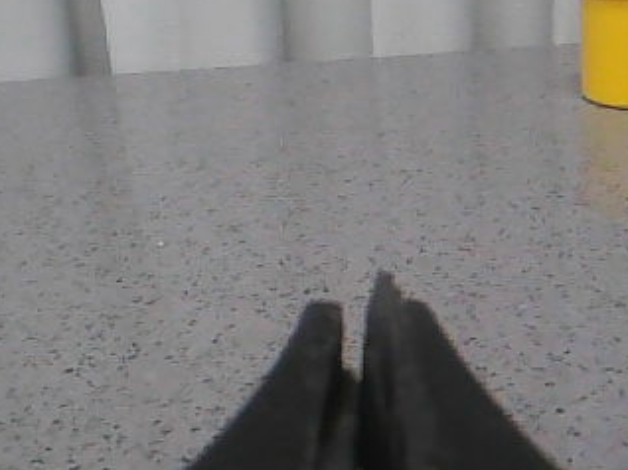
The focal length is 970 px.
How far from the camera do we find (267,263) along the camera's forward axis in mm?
396

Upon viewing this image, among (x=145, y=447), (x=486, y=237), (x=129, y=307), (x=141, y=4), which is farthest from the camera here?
(x=141, y=4)

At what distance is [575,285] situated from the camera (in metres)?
0.354

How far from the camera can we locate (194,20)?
0.705 m

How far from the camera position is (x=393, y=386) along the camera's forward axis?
0.320ft

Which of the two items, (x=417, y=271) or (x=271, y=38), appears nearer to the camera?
(x=417, y=271)

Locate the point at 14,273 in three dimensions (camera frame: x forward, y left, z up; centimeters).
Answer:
(41.3, 12.3, -1.5)

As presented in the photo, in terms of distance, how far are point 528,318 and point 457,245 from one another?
65 mm

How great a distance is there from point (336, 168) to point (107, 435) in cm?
22.8

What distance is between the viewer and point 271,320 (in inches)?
13.89

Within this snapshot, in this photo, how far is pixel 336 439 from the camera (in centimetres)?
9.3

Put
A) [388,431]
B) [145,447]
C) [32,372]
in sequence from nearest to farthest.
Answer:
[388,431]
[145,447]
[32,372]

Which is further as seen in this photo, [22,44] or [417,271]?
[22,44]

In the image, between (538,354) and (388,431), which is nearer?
(388,431)

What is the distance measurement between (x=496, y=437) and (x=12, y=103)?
647mm

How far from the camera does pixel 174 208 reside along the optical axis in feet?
1.522

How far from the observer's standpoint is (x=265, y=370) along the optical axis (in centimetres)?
32.1

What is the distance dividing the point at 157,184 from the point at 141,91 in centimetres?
20.1

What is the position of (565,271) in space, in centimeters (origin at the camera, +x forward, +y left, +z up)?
(36.5, -9.5, -1.4)

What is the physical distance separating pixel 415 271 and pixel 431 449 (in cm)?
29.6

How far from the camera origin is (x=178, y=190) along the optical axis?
48.6 centimetres

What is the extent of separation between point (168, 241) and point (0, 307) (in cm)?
7.4

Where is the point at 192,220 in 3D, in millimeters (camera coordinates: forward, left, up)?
(449, 55, 7)
